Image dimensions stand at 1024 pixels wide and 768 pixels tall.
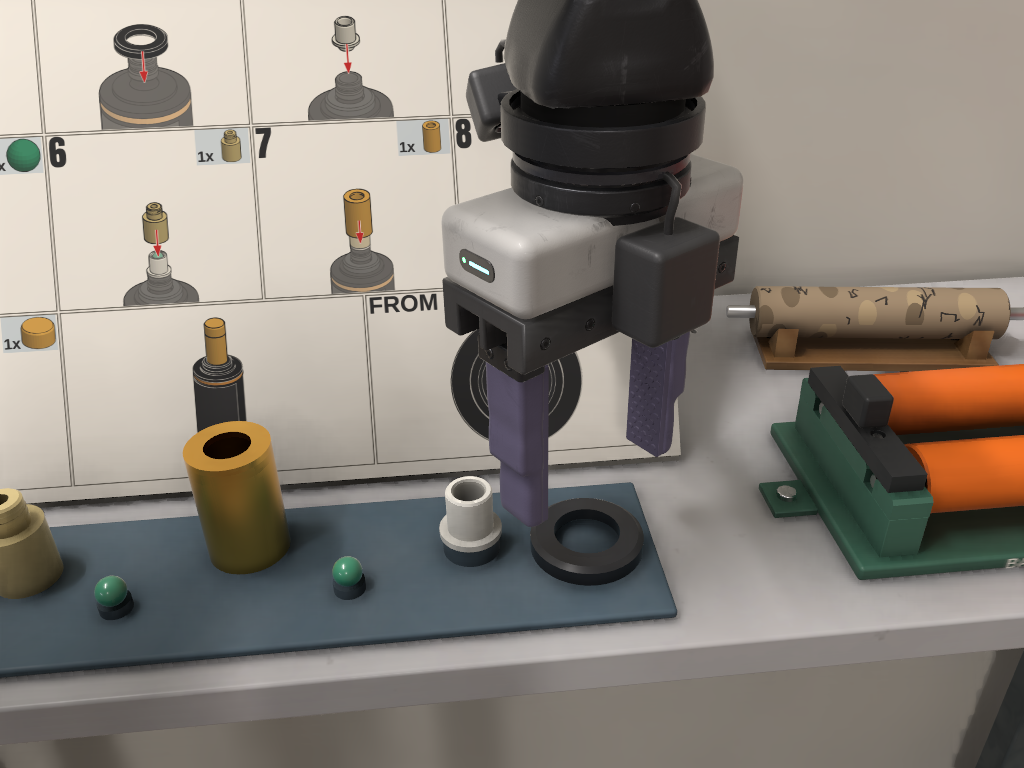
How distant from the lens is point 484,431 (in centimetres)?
46.4

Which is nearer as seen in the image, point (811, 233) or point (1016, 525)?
point (1016, 525)

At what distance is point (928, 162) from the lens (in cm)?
62.8

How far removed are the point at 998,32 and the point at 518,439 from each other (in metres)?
0.47

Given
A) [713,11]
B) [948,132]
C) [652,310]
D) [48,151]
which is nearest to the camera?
[652,310]

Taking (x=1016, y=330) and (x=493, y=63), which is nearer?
(x=493, y=63)

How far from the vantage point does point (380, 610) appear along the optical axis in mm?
383

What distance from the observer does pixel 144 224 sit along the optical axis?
1.469ft

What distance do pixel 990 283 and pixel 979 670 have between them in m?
0.49

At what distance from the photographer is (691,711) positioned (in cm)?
92.2

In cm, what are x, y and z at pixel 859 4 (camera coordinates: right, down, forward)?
(22.0, -24.0, 56.7)

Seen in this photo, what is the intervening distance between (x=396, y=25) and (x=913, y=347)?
0.37 metres

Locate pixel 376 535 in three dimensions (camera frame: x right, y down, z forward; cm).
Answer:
(-6.4, 7.2, 42.4)

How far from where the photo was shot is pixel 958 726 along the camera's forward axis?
982mm

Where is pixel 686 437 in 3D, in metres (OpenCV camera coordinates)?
(0.097, 0.030, 0.495)

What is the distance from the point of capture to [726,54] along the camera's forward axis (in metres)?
0.57

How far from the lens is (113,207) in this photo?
0.45 meters

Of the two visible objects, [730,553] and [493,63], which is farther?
[493,63]

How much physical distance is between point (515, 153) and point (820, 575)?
236 mm

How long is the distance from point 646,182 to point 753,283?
0.40 meters

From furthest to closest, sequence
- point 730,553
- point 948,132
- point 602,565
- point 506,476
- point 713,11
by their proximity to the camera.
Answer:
point 948,132
point 713,11
point 730,553
point 602,565
point 506,476

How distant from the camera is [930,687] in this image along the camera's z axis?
94.1 cm

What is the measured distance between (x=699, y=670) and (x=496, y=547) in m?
0.10
